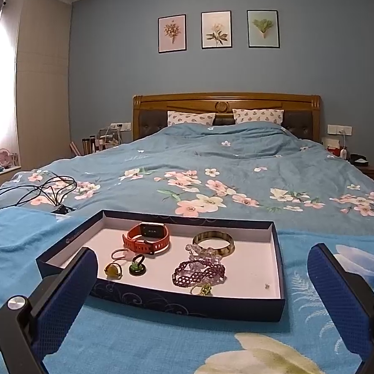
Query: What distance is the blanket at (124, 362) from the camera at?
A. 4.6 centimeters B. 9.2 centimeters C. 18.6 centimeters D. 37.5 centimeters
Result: C
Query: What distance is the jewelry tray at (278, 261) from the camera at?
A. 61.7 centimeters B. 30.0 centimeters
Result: B
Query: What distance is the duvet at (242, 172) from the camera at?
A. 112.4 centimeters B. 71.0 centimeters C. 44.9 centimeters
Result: A
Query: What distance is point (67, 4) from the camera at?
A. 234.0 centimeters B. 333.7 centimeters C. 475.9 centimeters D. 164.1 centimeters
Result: A
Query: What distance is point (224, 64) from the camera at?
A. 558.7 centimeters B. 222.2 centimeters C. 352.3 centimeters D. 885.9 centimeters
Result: B
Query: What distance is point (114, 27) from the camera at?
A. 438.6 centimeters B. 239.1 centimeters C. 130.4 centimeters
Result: B
